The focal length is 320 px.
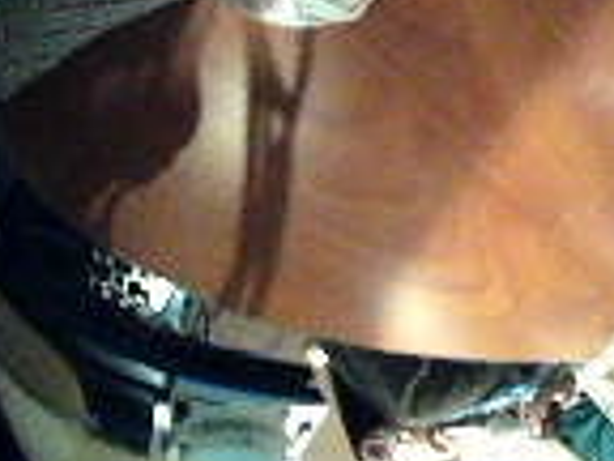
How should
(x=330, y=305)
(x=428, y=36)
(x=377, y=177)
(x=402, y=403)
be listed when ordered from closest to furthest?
(x=428, y=36) → (x=377, y=177) → (x=330, y=305) → (x=402, y=403)

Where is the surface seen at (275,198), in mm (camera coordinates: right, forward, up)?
(-12, 135, 12)

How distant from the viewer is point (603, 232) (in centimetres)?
21.2

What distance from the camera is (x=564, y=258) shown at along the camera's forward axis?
209 millimetres

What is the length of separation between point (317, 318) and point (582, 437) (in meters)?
0.975

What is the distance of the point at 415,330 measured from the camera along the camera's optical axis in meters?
0.194

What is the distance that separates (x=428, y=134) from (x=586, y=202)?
0.167 metres

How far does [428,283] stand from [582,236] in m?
0.158

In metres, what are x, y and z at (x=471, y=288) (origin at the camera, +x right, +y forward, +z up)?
(0.097, 0.190, -0.040)

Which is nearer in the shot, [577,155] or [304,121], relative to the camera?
[304,121]

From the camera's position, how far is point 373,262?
16.0 centimetres

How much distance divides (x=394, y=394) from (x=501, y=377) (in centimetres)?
25.2

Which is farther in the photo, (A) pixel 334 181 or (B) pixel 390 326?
(B) pixel 390 326

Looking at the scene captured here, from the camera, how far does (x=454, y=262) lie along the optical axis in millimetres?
174

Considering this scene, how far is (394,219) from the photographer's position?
0.494 ft

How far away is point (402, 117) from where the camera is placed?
0.412ft

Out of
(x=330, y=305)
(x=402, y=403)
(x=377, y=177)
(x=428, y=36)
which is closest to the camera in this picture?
(x=428, y=36)

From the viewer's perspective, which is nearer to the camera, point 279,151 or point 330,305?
point 279,151

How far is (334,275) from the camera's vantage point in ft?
0.522

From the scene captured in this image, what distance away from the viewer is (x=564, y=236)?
0.195 m

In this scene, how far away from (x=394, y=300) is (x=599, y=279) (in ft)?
0.875

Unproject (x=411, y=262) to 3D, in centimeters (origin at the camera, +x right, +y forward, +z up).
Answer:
(5.1, 16.6, -1.7)

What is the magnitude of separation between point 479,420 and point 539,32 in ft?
2.646
